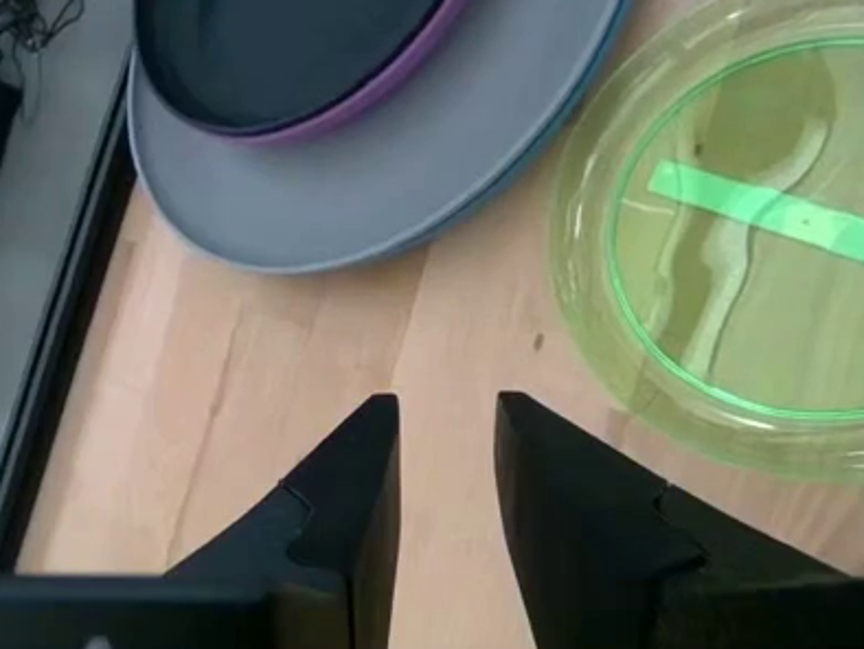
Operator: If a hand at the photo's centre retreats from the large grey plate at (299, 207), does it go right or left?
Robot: right
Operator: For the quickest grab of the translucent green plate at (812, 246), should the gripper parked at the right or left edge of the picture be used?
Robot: right
